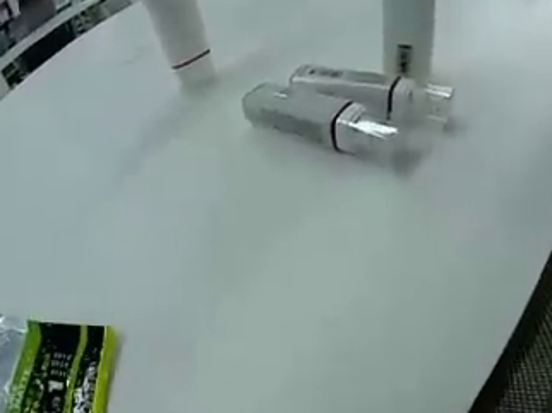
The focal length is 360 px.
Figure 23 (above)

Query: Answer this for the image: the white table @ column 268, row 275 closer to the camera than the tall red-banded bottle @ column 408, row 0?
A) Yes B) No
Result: A) Yes
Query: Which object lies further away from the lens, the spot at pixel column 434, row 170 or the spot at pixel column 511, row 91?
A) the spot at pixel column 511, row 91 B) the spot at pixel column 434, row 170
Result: A) the spot at pixel column 511, row 91
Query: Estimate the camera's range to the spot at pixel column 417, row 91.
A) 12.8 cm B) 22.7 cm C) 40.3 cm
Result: B) 22.7 cm
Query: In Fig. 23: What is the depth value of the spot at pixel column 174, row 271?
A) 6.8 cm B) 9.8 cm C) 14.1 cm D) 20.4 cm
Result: D) 20.4 cm
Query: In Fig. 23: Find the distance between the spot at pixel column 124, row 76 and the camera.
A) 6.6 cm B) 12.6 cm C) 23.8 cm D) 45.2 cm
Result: D) 45.2 cm
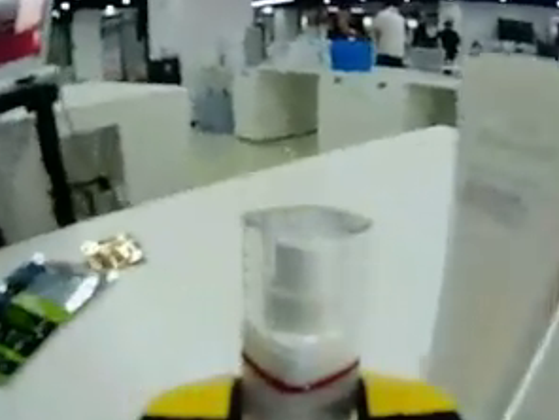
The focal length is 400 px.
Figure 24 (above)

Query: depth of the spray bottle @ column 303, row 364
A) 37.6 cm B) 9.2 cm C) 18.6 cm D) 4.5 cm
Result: B) 9.2 cm
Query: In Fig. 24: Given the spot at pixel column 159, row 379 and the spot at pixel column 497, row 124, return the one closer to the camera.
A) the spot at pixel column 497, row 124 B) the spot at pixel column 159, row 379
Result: A) the spot at pixel column 497, row 124
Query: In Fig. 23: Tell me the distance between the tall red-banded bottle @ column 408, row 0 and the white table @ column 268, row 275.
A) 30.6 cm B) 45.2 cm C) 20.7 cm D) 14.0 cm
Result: C) 20.7 cm
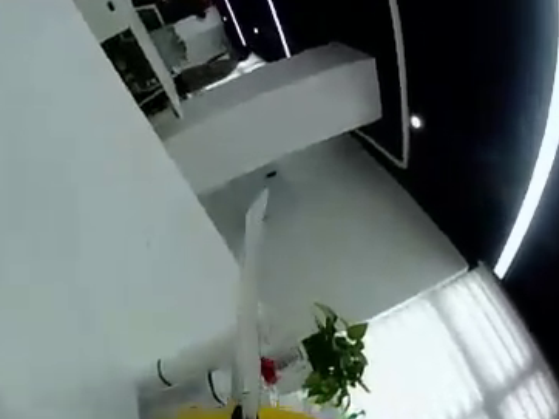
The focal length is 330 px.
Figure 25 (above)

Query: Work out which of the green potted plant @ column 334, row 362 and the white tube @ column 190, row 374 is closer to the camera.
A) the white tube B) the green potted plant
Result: A) the white tube
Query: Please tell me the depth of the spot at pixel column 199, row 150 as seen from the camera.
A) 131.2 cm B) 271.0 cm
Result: B) 271.0 cm
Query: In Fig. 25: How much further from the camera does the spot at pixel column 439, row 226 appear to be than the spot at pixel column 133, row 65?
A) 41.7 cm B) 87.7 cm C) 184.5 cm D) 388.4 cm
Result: A) 41.7 cm
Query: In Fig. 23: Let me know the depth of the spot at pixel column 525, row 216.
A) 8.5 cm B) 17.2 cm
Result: B) 17.2 cm
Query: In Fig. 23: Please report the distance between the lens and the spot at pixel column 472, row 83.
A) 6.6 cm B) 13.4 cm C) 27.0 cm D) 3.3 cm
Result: C) 27.0 cm
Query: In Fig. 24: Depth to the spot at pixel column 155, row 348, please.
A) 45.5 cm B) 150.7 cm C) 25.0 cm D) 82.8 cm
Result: C) 25.0 cm
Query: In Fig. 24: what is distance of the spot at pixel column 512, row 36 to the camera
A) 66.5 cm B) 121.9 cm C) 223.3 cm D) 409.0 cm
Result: D) 409.0 cm
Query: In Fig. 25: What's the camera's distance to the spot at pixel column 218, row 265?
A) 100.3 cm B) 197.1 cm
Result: A) 100.3 cm
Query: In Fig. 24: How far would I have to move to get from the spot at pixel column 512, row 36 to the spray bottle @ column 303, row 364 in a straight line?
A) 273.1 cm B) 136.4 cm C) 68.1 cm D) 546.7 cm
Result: D) 546.7 cm
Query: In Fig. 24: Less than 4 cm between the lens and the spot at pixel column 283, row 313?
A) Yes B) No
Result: B) No
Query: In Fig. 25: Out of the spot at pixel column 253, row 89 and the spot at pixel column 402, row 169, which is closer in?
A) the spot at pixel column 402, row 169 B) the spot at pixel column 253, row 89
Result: B) the spot at pixel column 253, row 89
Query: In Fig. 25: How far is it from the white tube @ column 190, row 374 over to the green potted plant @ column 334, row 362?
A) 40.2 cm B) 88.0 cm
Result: B) 88.0 cm
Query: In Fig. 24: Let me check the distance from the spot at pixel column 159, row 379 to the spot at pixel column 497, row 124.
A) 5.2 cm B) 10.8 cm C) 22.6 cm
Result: C) 22.6 cm
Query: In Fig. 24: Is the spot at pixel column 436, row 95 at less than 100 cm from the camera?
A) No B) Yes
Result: A) No
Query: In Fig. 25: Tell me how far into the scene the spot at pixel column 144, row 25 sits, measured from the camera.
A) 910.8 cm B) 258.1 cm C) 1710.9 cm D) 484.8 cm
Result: B) 258.1 cm
